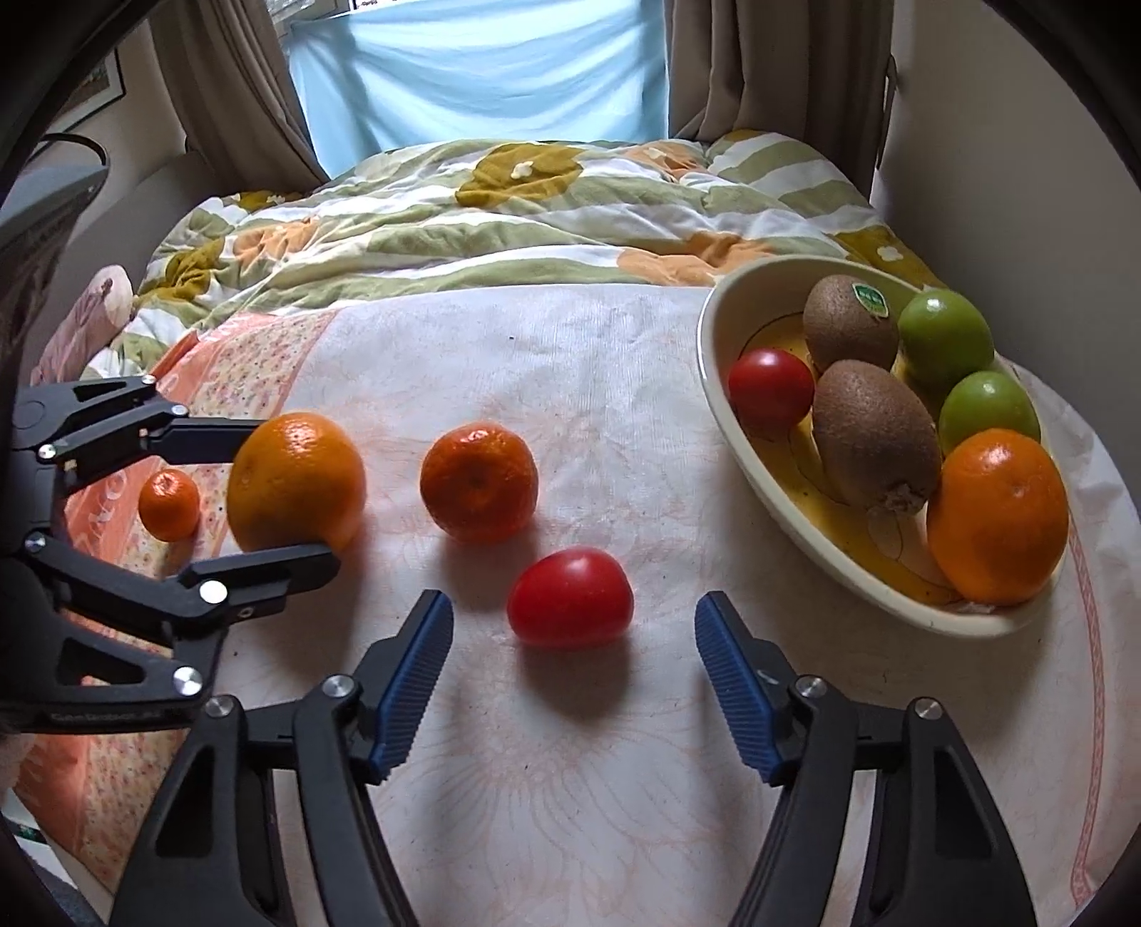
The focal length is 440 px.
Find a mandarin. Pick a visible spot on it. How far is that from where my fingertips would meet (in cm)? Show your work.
Where the fingertips would meet: at (575, 608), depth ≈ 12.9 cm
Mandarin: at (478, 480), depth ≈ 12.8 cm
Forward = object depth - fingertip depth = 12.8 - 12.9 = -0.1 cm
Right of the fingertips ≈ -2.9 cm
Down from the fingertips ≈ -3.9 cm
Distance = √(forward² + right² + down²) = √((-0.1)² + (-2.9)² + (-3.9)²) = 4.9 cm
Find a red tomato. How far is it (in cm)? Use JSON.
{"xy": [571, 597], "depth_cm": 10.9}
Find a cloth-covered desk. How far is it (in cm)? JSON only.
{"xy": [571, 371], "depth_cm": 18.7}
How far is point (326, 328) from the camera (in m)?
0.226
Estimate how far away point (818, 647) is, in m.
0.120
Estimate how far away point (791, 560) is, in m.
0.136
